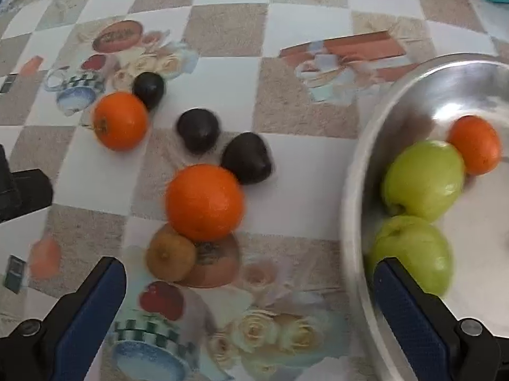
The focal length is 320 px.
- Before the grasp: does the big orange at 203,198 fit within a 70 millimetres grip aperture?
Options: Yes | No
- Yes
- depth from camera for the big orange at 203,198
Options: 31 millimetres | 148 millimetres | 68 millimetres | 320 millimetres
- 148 millimetres
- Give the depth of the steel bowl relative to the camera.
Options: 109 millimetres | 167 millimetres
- 167 millimetres
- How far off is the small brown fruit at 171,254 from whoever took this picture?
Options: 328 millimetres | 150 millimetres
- 150 millimetres
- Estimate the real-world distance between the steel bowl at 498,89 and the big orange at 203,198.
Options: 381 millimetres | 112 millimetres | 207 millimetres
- 207 millimetres
